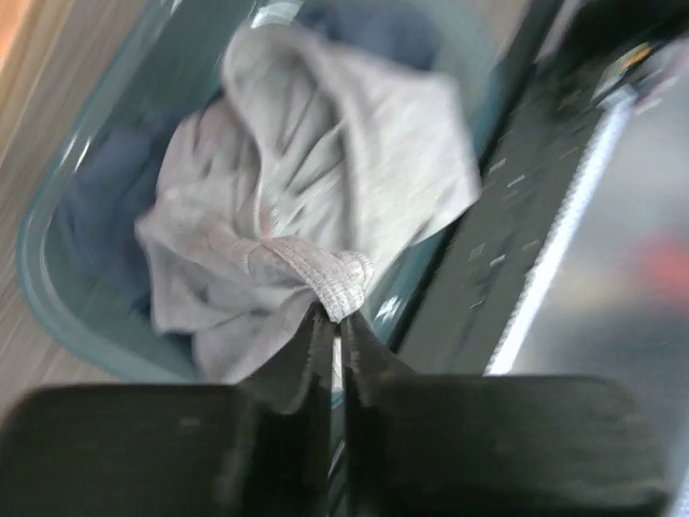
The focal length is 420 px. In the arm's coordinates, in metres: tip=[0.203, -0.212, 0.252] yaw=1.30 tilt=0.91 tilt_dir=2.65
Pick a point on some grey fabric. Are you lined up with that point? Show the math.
Grey fabric: at (331, 161)
Where the gripper would land if lowered straight down: (264, 281)
Gap right in the image ≈ 0.024 m
Gap up in the image ≈ 0.077 m
Image right, in the arm's axes = (cos(yaw), sin(yaw)) = (cos(1.30), sin(1.30)) = (0.267, 0.964)
Image up, in the arm's axes = (-sin(yaw), cos(yaw)) = (-0.964, 0.267)
Move = gap right * image right + gap up * image up = 0.024 * (0.267, 0.964) + 0.077 * (-0.964, 0.267) = (-0.068, 0.044) m
Target = tip + move = (0.203, -0.212) + (-0.068, 0.044) = (0.135, -0.168) m
Length of the move = sqrt((-0.068)^2 + 0.044^2) = 0.081 m
Lined up (within 0.02 m)? 0.081 >= 0.02, so no
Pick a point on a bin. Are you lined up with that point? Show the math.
Bin: at (164, 67)
Where the gripper would land if lowered straight down: (264, 281)
Gap right in the image ≈ -0.077 m
Gap up in the image ≈ 0.154 m
Image right, in the arm's axes = (cos(yaw), sin(yaw)) = (cos(1.30), sin(1.30)) = (0.267, 0.964)
Image up, in the arm's axes = (-sin(yaw), cos(yaw)) = (-0.964, 0.267)
Move = gap right * image right + gap up * image up = -0.077 * (0.267, 0.964) + 0.154 * (-0.964, 0.267) = (-0.169, -0.033) m
Target = tip + move = (0.203, -0.212) + (-0.169, -0.033) = (0.034, -0.245) m
Length of the move = sqrt((-0.169)^2 + (-0.033)^2) = 0.172 m
Lined up (within 0.02 m)? 0.172 >= 0.02, so no
